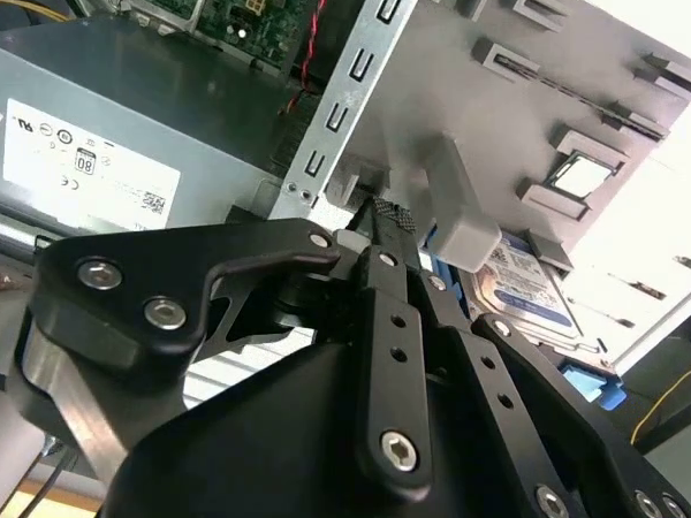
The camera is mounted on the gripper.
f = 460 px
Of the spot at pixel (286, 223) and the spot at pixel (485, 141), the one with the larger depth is the spot at pixel (485, 141).
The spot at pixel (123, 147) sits 8 inches from the camera.
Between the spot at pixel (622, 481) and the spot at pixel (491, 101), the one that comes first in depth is the spot at pixel (622, 481).
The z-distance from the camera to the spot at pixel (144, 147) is 8 inches.
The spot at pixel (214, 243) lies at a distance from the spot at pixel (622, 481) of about 3 inches.
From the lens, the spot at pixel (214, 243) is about 4 inches away.
